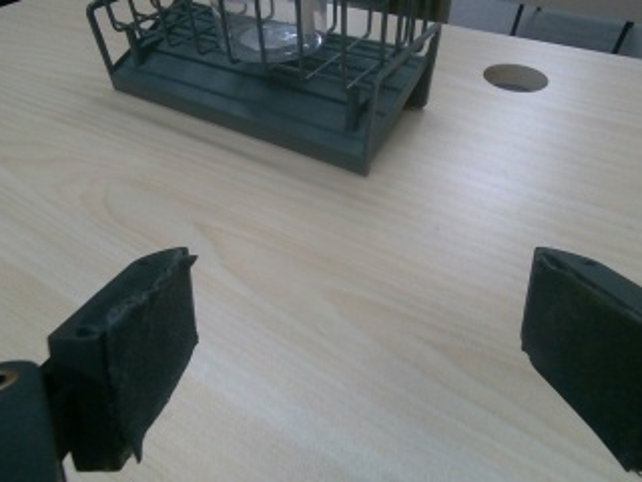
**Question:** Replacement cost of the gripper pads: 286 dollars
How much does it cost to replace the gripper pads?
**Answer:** Replacing the gripper pads costs 286 dollars.

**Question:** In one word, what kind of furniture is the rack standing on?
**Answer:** Table

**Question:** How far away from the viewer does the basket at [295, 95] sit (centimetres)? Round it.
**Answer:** 29

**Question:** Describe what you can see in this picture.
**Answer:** Two dark gripper jaws stand apart at the lower left and right of the view, above a pale wood-grain surface. Further back is a dark wire rack on a tray with a clear container in it, and to its right is a round hole in the surface.

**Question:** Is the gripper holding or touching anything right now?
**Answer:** No, the gripper's jaws are open with nothing between them.

